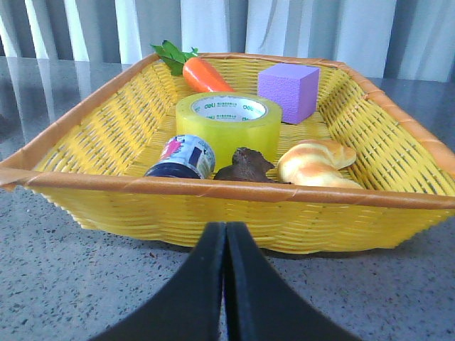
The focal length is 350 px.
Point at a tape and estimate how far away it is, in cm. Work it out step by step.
Position in the image: (197, 118)
Endpoints: (177, 133), (279, 128)
Apparent size = √((279 − 177)² + (133 − 128)²) = 102 px
Actual size ≈ 10.4 cm
Distance from the camera = focal length × actual size ÷ apparent size = 350 × 10.4 ÷ 102 = 35.7 cm
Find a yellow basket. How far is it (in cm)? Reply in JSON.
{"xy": [87, 163], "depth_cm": 28.2}
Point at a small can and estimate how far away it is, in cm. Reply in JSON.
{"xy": [187, 156], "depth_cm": 26.6}
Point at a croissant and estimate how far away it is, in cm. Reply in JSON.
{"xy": [311, 163], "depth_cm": 27.0}
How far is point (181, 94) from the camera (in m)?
0.523
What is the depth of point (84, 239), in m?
0.276
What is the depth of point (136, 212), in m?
0.227
